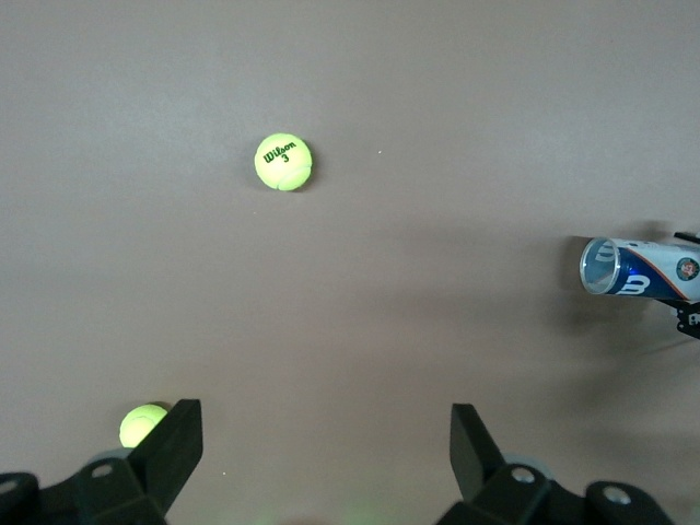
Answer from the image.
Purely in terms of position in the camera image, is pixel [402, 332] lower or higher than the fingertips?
higher
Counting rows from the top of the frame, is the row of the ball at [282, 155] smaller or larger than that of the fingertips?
smaller
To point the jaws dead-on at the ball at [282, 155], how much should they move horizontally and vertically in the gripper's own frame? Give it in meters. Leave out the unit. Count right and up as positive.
-0.073, 0.162
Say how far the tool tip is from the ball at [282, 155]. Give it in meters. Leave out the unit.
0.387
